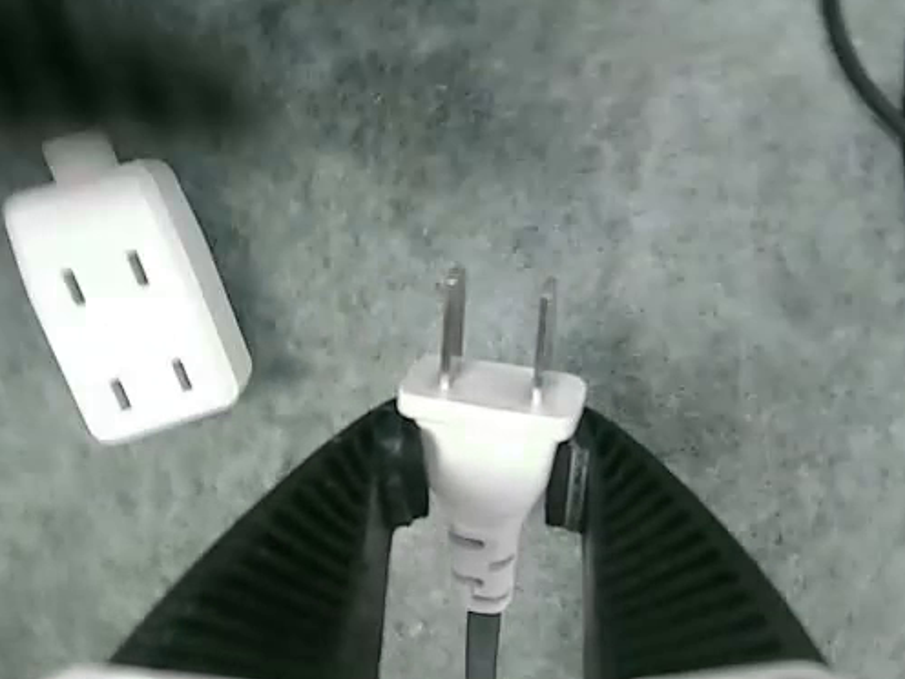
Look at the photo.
(1) What's the real length of the white outlet block at (x=119, y=300), longest dimension?
Solution: ~0.064 m
(2) Find the real distance, not the image one, between the white two-prong plug at (x=488, y=407) and the white outlet block at (x=119, y=300).
Solution: ~0.092 m
(3) distance from camera to the white outlet block at (x=119, y=300)?
Solution: ~0.167 m
